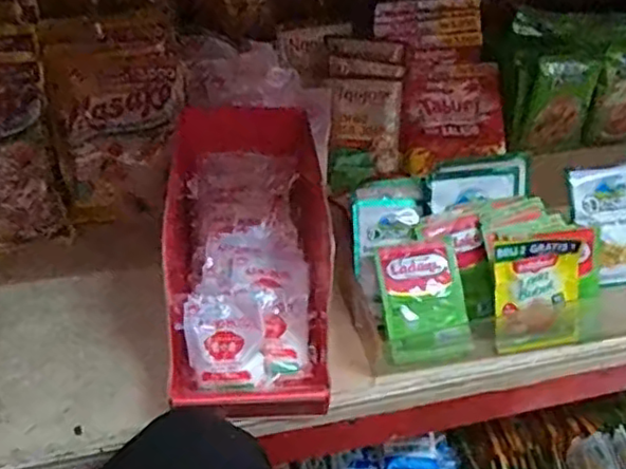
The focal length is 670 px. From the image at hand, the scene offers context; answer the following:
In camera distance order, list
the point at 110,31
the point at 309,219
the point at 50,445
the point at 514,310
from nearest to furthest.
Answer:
the point at 50,445
the point at 514,310
the point at 309,219
the point at 110,31

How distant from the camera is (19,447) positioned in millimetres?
451

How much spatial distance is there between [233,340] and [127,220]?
0.231 meters

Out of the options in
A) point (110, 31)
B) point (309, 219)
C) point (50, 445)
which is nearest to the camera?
point (50, 445)

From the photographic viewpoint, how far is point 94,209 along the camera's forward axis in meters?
0.629

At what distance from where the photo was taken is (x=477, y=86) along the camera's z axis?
729 millimetres

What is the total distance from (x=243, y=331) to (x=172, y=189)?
187 mm

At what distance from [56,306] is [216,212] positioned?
15.4 cm

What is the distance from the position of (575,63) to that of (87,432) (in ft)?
1.934

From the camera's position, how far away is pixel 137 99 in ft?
2.101

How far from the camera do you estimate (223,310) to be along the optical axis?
0.472m

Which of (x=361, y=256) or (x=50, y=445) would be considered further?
(x=361, y=256)

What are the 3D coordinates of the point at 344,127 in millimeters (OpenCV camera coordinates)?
(30, -104, 676)

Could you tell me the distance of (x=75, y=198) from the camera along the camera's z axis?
0.620m

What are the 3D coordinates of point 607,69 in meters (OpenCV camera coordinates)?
(0.316, -0.175, 0.740)

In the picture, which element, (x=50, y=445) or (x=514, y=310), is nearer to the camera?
(x=50, y=445)

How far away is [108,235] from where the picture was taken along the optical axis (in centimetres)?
63.3

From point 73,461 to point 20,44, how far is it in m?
0.369

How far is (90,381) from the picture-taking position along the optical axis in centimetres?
49.5

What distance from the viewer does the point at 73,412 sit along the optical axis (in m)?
0.473

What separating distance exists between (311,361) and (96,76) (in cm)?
34.3

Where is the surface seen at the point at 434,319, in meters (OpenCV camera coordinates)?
(0.095, 0.068, 0.526)

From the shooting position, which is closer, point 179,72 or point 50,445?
point 50,445
